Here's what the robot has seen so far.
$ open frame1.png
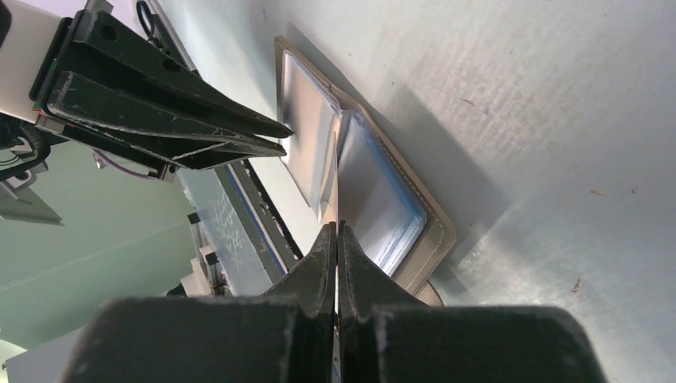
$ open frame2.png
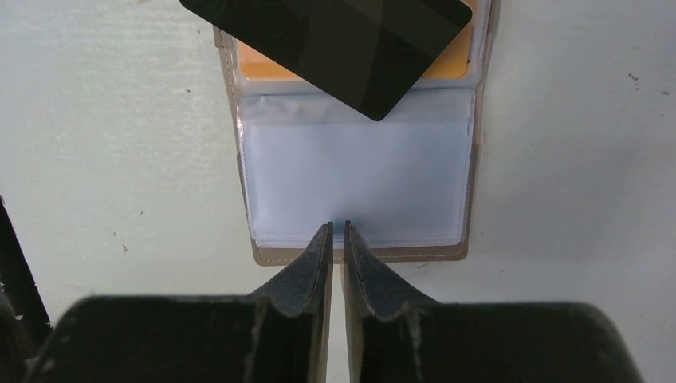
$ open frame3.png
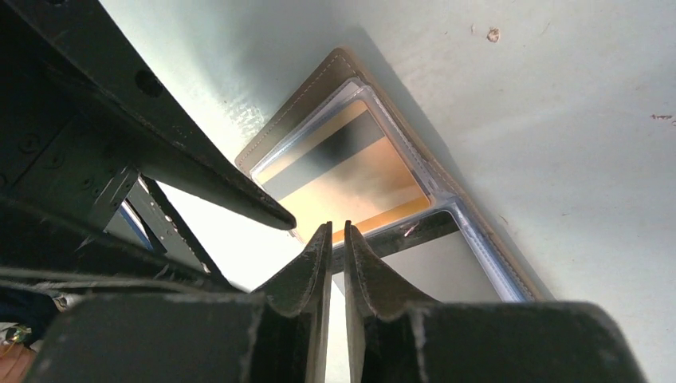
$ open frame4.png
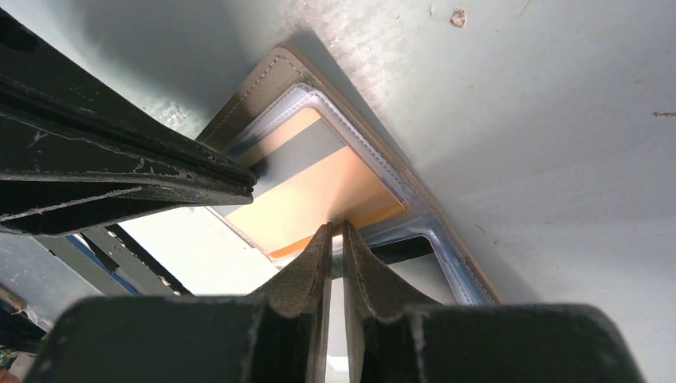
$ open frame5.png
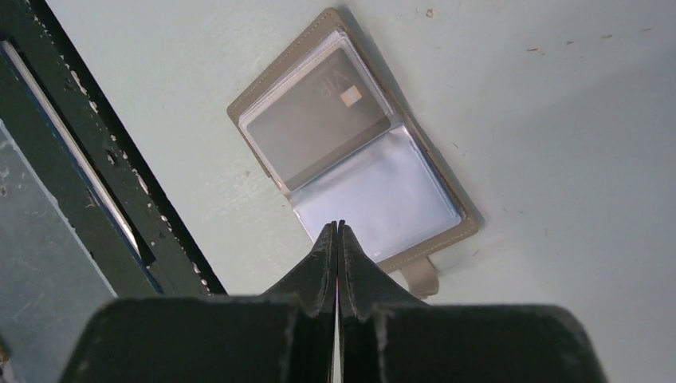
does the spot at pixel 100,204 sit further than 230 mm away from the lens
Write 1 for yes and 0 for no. 1
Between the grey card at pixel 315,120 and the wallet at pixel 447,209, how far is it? 97 mm.
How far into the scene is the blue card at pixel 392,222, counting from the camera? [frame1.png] 157 mm.
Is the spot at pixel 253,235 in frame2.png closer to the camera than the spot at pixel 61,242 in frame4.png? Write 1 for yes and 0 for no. 1
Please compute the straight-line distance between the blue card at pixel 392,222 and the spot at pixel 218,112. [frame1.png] 132 mm.
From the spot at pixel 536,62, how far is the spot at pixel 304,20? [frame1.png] 134 mm.
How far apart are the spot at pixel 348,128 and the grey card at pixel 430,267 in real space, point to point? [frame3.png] 79 mm.
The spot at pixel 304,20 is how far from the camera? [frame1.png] 191 mm.
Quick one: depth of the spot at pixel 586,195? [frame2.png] 159 mm.
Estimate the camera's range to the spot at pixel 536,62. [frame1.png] 98 mm.
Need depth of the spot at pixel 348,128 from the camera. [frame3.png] 149 mm.
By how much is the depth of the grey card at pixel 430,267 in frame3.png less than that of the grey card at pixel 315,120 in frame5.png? 45 mm.
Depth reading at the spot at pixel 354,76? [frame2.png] 124 mm.
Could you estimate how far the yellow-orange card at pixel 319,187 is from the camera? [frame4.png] 136 mm.
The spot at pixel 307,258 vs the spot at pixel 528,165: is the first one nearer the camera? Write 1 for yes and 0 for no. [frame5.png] 1
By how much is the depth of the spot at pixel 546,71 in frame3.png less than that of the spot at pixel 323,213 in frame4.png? 33 mm.
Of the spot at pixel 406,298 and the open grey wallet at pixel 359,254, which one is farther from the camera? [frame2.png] The open grey wallet at pixel 359,254.
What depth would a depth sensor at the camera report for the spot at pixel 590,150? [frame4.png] 96 mm.
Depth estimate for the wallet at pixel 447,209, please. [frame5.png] 208 mm.
